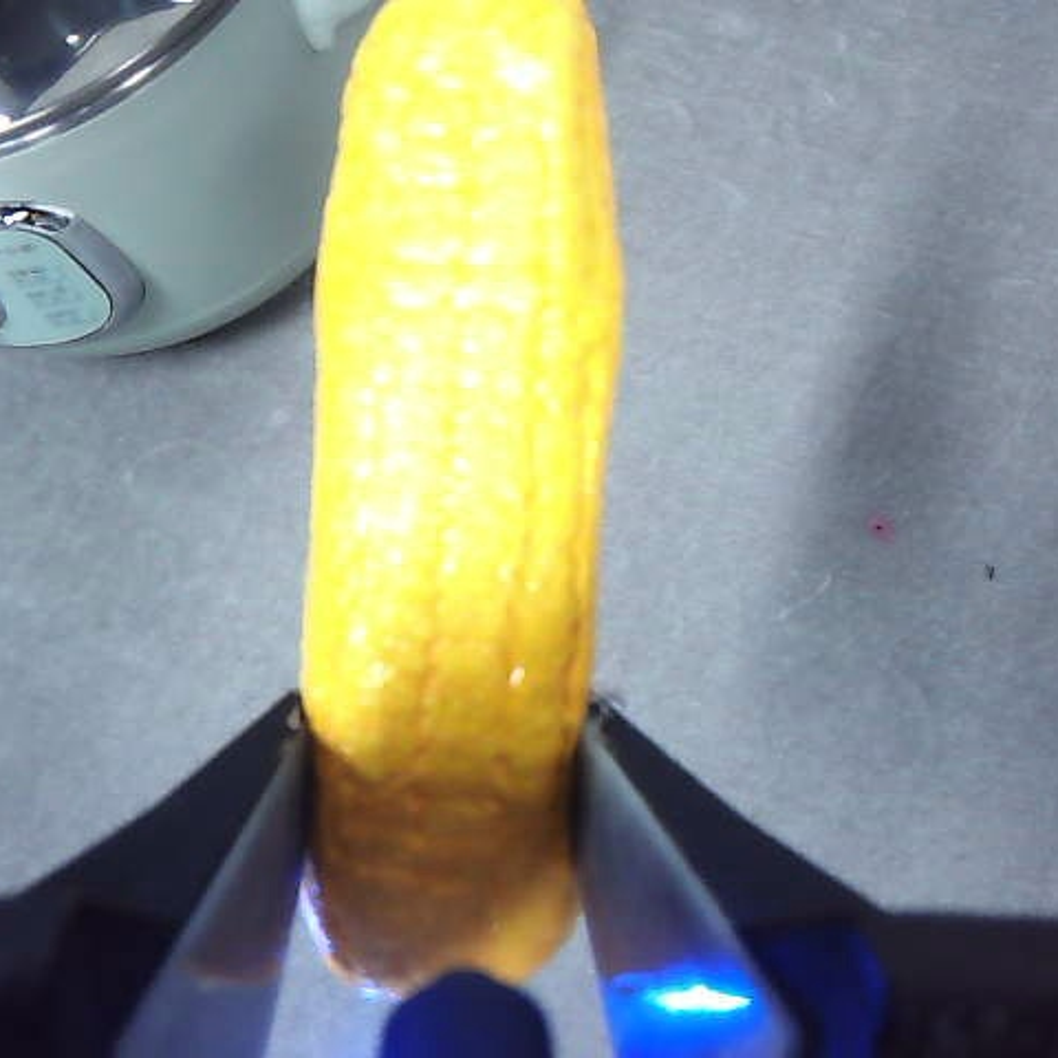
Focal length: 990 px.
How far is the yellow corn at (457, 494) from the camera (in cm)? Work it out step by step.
True size ≈ 3.3 cm
Edge pixels: (311, 489), (601, 500)
Size in pixels = sqrt((601 - 311)^2 + (500 - 489)^2) = 290 px
Depth = focal length * true size / size in pixels = 990 * 3.3 / 290 = 11.3 cm
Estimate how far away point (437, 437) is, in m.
0.107
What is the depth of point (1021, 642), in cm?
32.8
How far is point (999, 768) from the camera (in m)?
0.318
